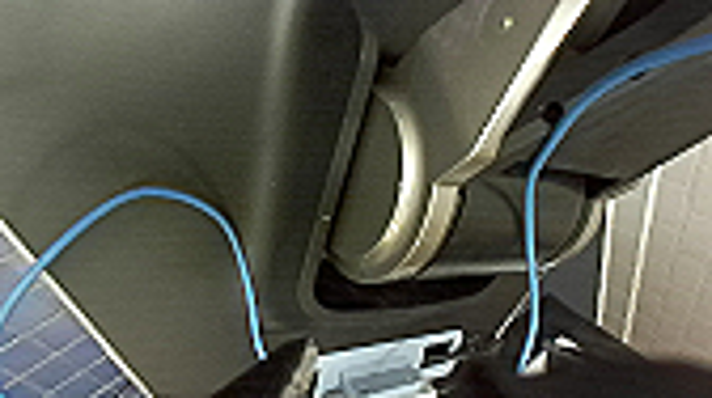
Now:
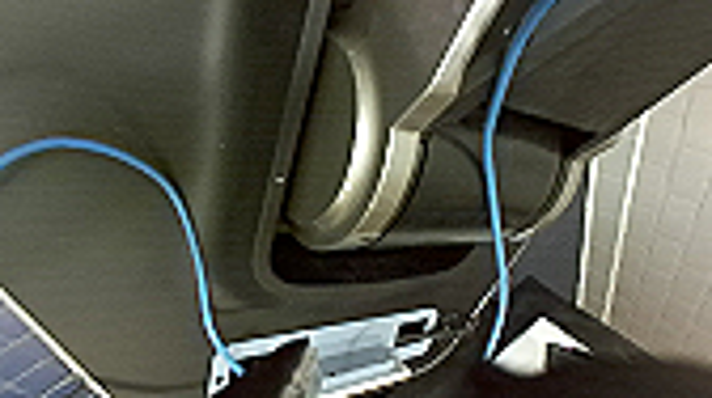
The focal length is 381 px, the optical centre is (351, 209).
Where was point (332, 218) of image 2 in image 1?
[377, 255]
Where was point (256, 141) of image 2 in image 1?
[305, 182]
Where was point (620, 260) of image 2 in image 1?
[641, 279]
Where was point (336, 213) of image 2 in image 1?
[381, 251]
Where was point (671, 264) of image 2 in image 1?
[694, 282]
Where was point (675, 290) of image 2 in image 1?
[699, 308]
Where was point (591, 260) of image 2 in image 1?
[610, 276]
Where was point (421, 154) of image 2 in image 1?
[459, 202]
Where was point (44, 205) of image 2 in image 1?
[122, 242]
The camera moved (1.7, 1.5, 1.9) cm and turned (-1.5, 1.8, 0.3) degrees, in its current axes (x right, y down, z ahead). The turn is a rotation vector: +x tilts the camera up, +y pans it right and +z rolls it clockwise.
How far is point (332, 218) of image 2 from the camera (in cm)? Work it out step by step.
In image 1: (377, 255)
Lens distortion: small
Corrected for the turn = (377, 255) rotated by (1.5, -1.8, -0.3) degrees = (365, 245)
Parallax in x = 365 - 332 = 33 px
Pixels from centre = 365 - 351 = 14 px
Depth = (focal length * move right - pixels from centre * move ahead) / parallax = (381 * 1.7 - 14 * 1.9) / 33 = (647.7 - 26.6) / 33 = 621.1 / 33 = 18.8 cm
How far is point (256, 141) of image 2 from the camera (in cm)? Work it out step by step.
In image 1: (305, 182)
Lens distortion: small
Corrected for the turn = (305, 182) rotated by (1.5, -1.8, -0.3) degrees = (293, 172)
Parallax in x = 293 - 256 = 37 px
Pixels from centre = 293 - 351 = -58 px
Depth = (focal length * move right - pixels from centre * move ahead) / parallax = (381 * 1.7 - (-58) * 1.9) / 37 = (647.7 - (-110.2)) / 37 = 757.9 / 37 = 20.5 cm
